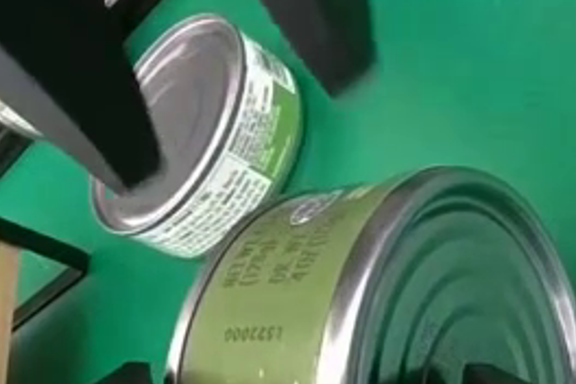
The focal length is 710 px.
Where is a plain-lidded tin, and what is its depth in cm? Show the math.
Pixel: (217, 86)
Opposite edges: (164, 248), (243, 38)
Size in the image = sqrt((243 - 164)^2 + (248 - 38)^2) = 224 px
True size: about 7.5 cm
Distance = focal length * true size / size in the image = 710 * 7.5 / 224 = 23.8 cm
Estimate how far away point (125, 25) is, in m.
0.38
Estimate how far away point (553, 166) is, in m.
0.17
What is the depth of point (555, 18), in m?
0.18
